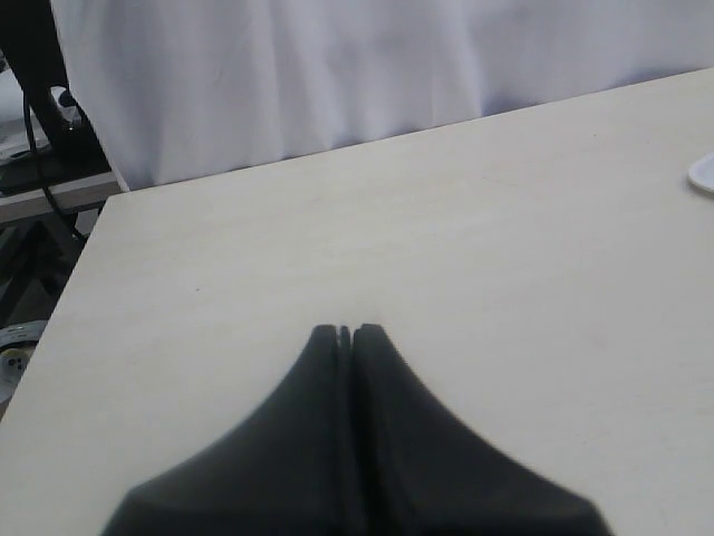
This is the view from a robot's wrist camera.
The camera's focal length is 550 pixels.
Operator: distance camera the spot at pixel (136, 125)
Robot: 602 mm
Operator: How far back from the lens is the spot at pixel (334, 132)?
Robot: 644 mm
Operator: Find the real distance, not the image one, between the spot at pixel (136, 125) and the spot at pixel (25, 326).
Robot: 676 mm
